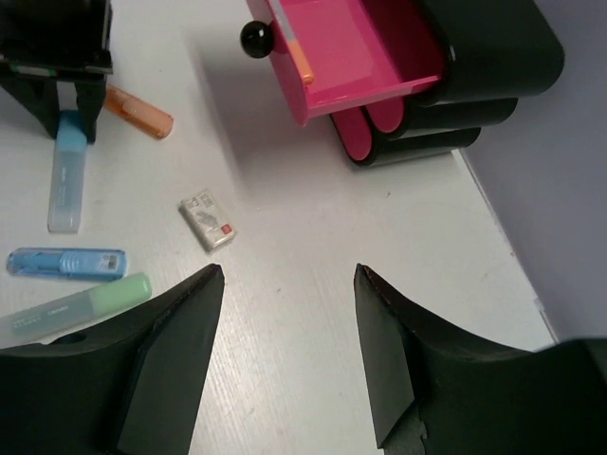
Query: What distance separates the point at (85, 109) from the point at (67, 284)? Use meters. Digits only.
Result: 0.149
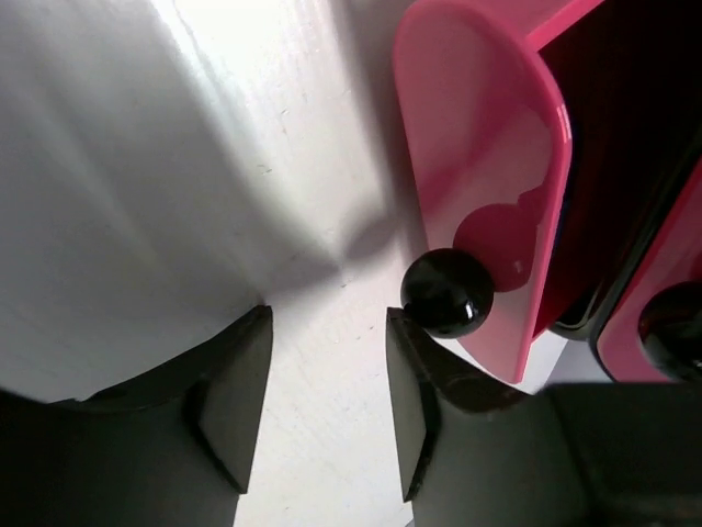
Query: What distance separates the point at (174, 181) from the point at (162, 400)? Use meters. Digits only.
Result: 0.053
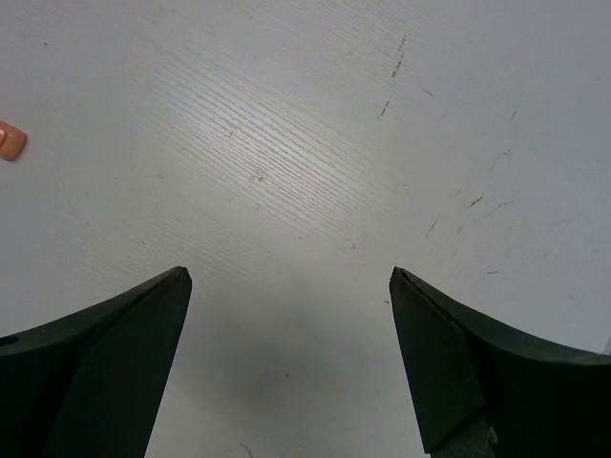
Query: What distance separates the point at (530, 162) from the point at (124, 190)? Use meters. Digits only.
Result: 0.328
